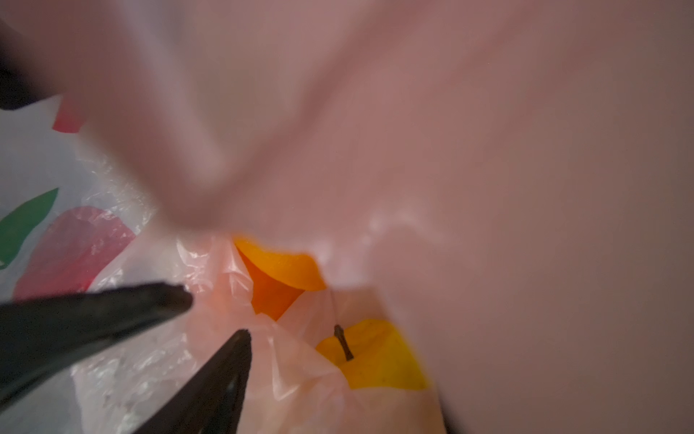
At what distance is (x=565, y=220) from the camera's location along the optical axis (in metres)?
0.115

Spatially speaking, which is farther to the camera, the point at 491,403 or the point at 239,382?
the point at 239,382

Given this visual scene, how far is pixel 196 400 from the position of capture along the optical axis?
63mm

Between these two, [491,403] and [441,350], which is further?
[441,350]

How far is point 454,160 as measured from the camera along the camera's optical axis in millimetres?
137

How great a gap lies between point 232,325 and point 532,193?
0.166 m

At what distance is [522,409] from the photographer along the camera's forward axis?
0.393ft

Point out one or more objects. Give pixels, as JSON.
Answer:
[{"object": "yellow fruit", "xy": [375, 360]}]

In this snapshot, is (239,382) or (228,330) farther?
(228,330)

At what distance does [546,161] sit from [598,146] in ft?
0.062

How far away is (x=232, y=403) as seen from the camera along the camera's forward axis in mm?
81

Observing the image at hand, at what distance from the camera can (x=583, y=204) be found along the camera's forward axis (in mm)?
112

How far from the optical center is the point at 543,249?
0.388 ft

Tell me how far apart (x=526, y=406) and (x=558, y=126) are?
129 millimetres

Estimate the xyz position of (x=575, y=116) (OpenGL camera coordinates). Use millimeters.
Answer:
(112, 39, -114)

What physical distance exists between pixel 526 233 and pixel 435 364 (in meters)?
0.083

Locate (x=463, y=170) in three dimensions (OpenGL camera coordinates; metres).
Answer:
(0.070, 0.018, -0.135)

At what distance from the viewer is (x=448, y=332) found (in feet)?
0.446
